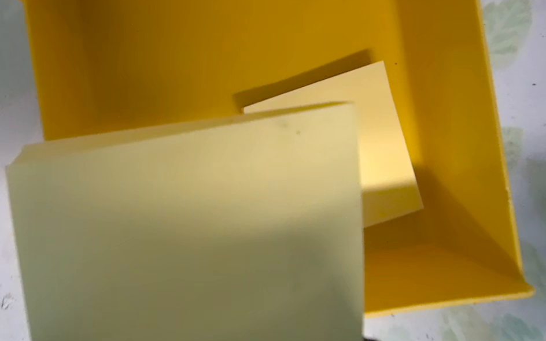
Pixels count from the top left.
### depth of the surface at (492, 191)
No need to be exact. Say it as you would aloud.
Nineteen centimetres.

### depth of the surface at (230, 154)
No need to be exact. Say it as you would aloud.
Seven centimetres.

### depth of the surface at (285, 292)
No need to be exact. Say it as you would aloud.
Eight centimetres.

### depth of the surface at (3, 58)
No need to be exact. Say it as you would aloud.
Twenty centimetres.

